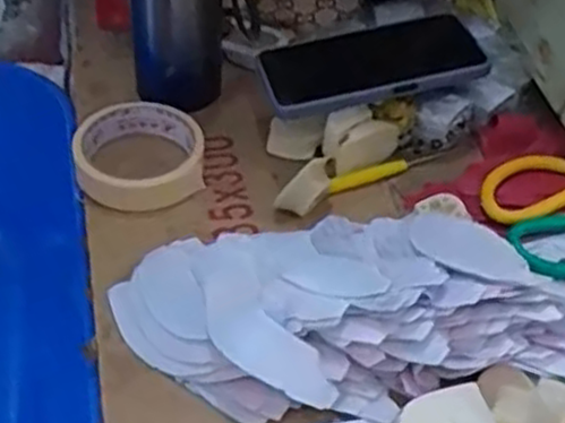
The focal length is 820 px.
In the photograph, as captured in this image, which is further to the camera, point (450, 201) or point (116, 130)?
point (116, 130)

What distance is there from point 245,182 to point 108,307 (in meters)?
0.14

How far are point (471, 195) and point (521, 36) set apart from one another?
0.478ft

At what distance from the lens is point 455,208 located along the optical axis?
1.855 ft

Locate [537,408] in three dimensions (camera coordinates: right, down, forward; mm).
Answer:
(132, 103, 424)

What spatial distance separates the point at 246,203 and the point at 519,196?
0.640 feet

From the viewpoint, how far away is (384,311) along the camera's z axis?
1.515ft

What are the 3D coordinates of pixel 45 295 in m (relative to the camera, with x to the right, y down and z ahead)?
(-0.238, 0.085, 0.834)

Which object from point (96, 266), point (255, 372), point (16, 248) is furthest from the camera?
point (16, 248)

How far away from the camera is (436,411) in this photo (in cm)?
43.7

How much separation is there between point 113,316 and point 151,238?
0.08 meters

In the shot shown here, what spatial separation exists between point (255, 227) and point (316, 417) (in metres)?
0.15

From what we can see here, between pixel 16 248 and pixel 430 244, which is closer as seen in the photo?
pixel 430 244

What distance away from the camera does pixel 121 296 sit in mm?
523

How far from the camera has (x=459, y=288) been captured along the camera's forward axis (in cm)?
46.3

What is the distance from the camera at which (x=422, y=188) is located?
23.79 inches

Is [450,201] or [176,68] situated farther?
[176,68]

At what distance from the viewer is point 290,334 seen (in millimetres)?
468

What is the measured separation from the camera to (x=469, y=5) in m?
0.73

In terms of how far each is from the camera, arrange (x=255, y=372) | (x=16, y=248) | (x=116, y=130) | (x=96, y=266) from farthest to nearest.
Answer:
(x=16, y=248) → (x=116, y=130) → (x=96, y=266) → (x=255, y=372)

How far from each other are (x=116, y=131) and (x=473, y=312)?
0.31 metres

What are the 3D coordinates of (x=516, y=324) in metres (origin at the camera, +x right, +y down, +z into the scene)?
(0.130, 0.062, 0.452)

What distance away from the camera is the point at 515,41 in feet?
2.10
